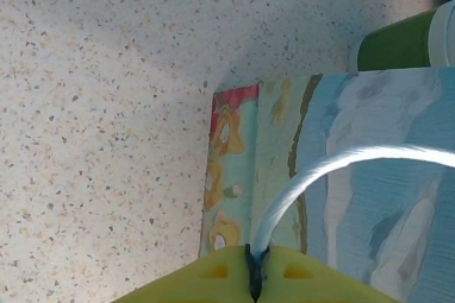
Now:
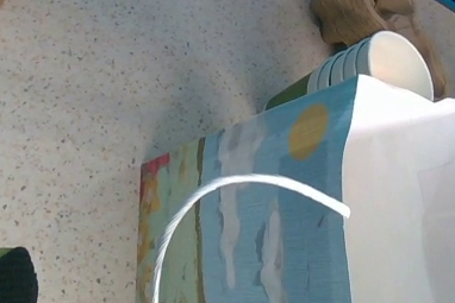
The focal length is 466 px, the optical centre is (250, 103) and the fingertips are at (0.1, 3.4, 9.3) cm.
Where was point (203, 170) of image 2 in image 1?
[307, 113]
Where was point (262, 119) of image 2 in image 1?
[434, 76]
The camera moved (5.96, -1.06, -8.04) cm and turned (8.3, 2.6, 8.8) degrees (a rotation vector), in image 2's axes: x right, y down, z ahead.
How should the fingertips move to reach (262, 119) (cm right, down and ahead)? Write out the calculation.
In image 1: (434, 76)
Lens distortion: small
Corrected for the turn = (434, 76) rotated by (-8.3, -2.6, -8.8) degrees = (409, 117)
Parallax in x = 409 − 262 = 147 px
Pixels from centre = 409 − 250 = 159 px
Depth = (focal length × move right − pixels from centre × move ahead) / parallax = (466 × 5.96 − 159 × (-8.04)) / 147 = (2777.36 − (-1278.36)) / 147 = 4055.72 / 147 = 27.6 cm
Right of the camera = (x − centre x) × depth / focal length = (262 − 250) × 27.6 / 466 = 0.7 cm
Down from the camera = (y − centre y) × depth / focal length = (119 − 103) × 27.6 / 466 = 0.9 cm
Offset = (right, down, depth) − fingertips = (0.7, 0.9, 27.6) − (0.1, 3.4, 9.3) = (0.6, -2.5, 18.3) cm
If I closed now, would that point be between the fingertips? no
